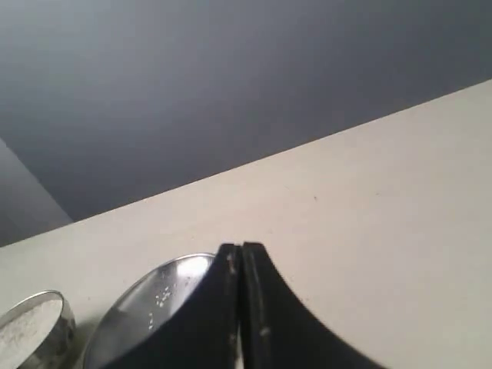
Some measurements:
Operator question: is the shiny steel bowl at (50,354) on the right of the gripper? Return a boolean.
false
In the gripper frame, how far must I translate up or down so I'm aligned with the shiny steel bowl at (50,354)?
down: 26.9 centimeters
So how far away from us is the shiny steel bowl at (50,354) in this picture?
42.5 centimeters
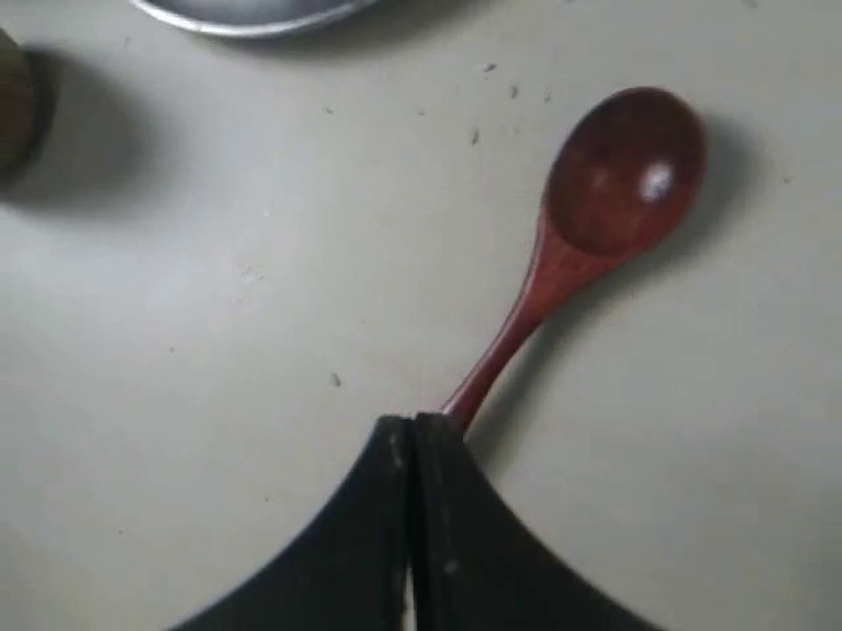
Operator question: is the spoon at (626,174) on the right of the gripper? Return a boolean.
true
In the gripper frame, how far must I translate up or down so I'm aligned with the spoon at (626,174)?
up: 3.8 centimeters
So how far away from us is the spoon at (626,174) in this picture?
18.4 centimeters
